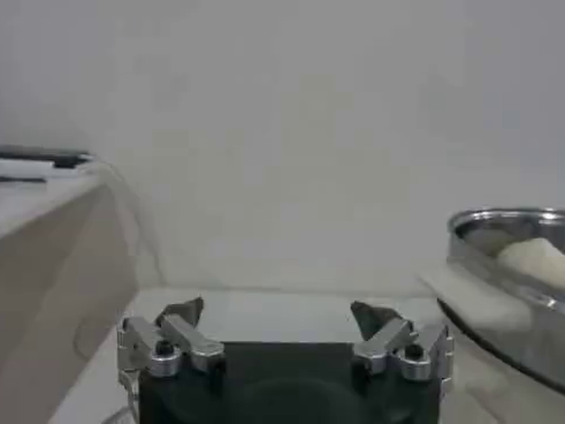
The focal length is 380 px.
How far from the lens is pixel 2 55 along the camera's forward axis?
587 mm

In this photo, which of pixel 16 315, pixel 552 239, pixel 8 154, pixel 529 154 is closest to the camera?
pixel 552 239

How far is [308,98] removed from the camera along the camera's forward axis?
60.0cm

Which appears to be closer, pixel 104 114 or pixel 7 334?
pixel 104 114

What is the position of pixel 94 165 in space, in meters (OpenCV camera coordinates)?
(-0.304, -0.075, 0.600)

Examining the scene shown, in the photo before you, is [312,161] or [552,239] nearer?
[552,239]

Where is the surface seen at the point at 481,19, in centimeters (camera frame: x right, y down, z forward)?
(29.5, -28.6, 58.0)

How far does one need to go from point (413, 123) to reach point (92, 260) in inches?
23.31

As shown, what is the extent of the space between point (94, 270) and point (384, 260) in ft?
1.68

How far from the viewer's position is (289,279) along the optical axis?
0.66 metres

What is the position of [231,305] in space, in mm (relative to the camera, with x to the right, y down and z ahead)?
(-83, 152, 610)

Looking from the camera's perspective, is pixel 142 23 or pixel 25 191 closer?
pixel 25 191

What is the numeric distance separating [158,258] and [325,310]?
11.79 inches

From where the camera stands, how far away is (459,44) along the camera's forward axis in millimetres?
587

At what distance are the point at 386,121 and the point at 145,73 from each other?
1.272 ft

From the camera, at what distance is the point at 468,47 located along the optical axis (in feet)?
1.93

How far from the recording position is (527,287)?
0.911 ft

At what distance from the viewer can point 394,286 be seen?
2.193ft

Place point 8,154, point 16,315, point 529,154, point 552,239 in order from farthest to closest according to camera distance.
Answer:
1. point 16,315
2. point 529,154
3. point 8,154
4. point 552,239

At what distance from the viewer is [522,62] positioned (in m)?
0.59

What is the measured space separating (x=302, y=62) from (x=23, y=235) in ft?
1.85

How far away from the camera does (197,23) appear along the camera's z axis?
57.7 cm

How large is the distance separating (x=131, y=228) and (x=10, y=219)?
264 millimetres
